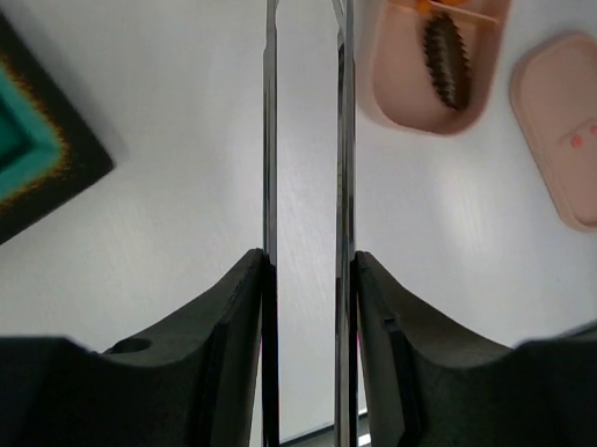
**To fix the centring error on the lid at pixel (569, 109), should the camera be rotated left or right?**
right

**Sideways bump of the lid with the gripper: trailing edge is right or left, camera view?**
left

